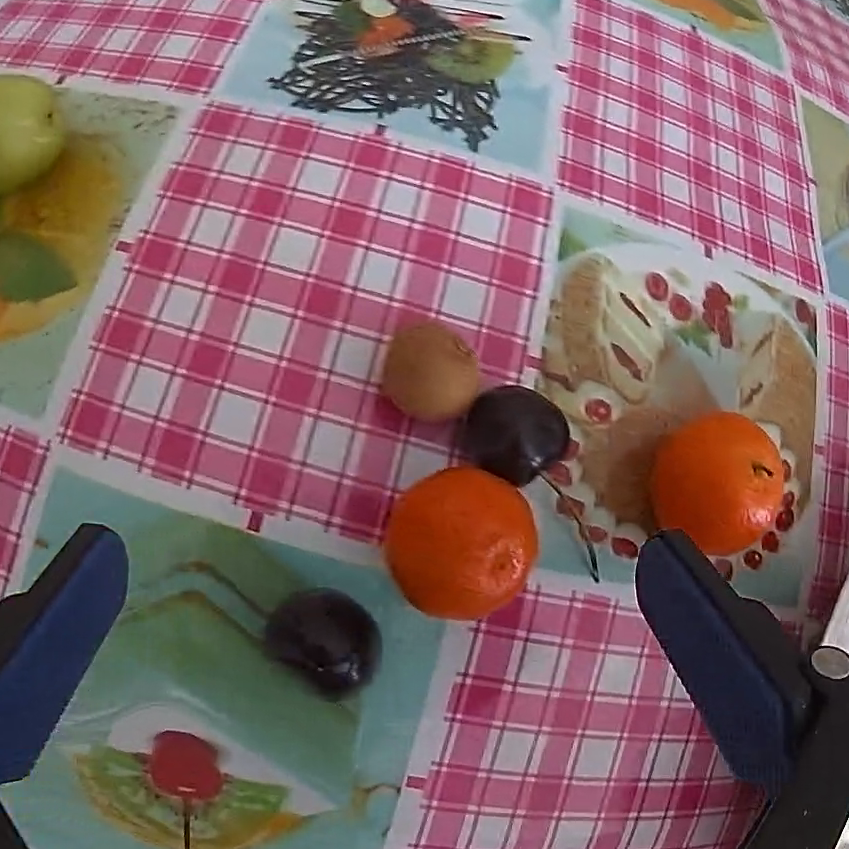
If this photo were flipped top-to-bottom, which side of the dark plum would the orange @ <462, 543> be on: right or left? -> Right.
Which side of the orange @ <462, 543>, left or right as the camera sees it, would you poke so that it slides closer to the dark plum? -> Right.
Suppose you tipped the photo onto its side so its top edge faced right. Which of the dark plum or the kiwi would sit nearer the left edge? -> The dark plum.
